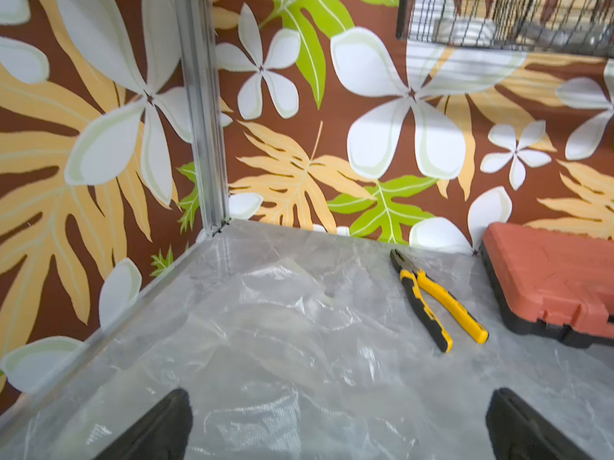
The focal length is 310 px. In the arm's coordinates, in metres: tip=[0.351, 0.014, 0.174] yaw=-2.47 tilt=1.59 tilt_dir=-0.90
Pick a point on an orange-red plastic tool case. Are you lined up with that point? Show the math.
Orange-red plastic tool case: pixel (582, 290)
Where the gripper would land if lowered straight down: below the picture
Gap right in the picture: about 0.282 m
Gap up in the picture: about 0.218 m
Picture right, in the arm's axes = (cos(yaw), sin(yaw)) = (cos(-2.47), sin(-2.47)) = (-0.783, -0.622)
Picture up, in the arm's axes = (-sin(yaw), cos(yaw)) = (0.622, -0.783)
Move = gap right * picture right + gap up * picture up = 0.282 * (-0.783, -0.622) + 0.218 * (0.622, -0.783) = (-0.085, -0.346) m
New position = tip + move = (0.351, 0.014) + (-0.085, -0.346) = (0.266, -0.332) m
Distance to move = sqrt((-0.085)^2 + (-0.346)^2) = 0.356 m
Lined up (within 0.02 m)? 0.356 >= 0.02, so no
